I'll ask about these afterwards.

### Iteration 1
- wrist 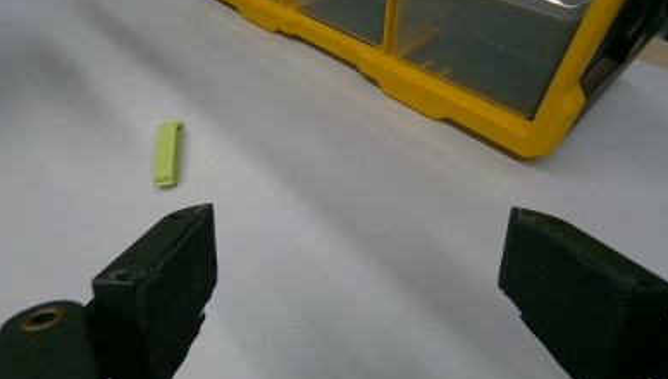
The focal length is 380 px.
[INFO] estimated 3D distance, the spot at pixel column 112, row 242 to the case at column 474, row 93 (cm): 24.8
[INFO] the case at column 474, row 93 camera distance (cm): 25.5

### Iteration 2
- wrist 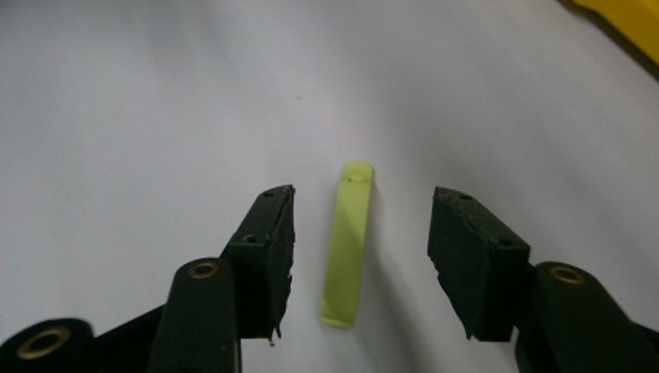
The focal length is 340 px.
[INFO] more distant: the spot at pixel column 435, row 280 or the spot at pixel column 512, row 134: spot at pixel column 512, row 134
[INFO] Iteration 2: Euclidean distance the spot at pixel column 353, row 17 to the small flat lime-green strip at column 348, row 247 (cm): 13.2
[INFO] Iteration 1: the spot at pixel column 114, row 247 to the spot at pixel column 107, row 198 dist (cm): 4.1
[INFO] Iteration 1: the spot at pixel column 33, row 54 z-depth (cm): 36.0
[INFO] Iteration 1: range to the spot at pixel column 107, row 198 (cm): 23.9
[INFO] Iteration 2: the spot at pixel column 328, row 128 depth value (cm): 16.3
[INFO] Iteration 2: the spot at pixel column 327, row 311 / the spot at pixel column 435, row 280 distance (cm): 4.4
